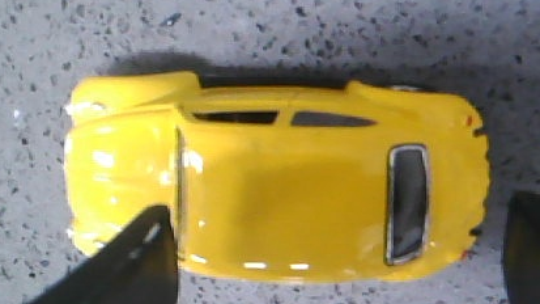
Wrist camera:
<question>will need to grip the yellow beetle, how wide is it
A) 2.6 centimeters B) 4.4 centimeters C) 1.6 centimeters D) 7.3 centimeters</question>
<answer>B)</answer>
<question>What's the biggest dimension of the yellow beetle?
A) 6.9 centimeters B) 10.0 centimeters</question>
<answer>B)</answer>
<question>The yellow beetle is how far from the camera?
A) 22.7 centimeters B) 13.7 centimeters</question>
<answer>B)</answer>
